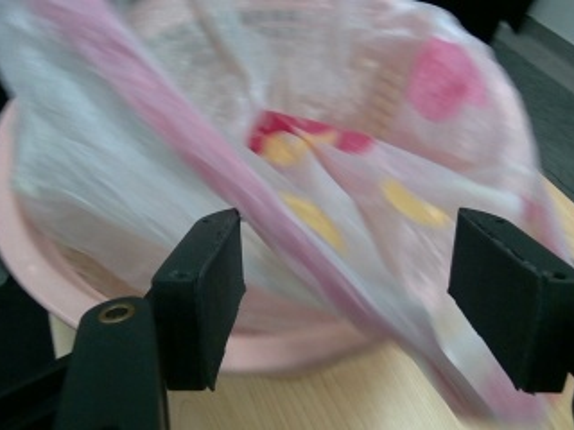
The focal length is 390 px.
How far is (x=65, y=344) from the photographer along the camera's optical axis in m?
0.400

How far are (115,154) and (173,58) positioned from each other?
10.9 cm

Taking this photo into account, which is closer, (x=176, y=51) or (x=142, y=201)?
(x=142, y=201)

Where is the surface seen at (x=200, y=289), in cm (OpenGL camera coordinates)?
(-1.5, -1.3, -7.0)

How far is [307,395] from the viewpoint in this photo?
361 millimetres

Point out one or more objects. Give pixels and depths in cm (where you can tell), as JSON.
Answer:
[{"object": "basket", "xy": [31, 260], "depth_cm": 18.5}, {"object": "bag", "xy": [311, 180]}]

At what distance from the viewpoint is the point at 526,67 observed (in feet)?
5.081

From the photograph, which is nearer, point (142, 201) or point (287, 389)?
point (142, 201)

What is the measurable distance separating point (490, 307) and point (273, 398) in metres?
0.321

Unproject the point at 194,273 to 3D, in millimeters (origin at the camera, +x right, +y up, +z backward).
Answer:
(-16, -10, -71)

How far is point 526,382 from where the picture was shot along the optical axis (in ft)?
0.236

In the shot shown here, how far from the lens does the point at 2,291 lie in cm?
46.8

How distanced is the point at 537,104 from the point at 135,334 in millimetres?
1739

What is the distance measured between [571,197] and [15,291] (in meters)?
1.430

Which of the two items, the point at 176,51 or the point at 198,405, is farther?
the point at 198,405

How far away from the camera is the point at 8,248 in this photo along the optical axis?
18.8cm

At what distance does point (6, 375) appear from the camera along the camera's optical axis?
1.305 feet

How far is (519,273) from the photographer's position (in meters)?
0.073
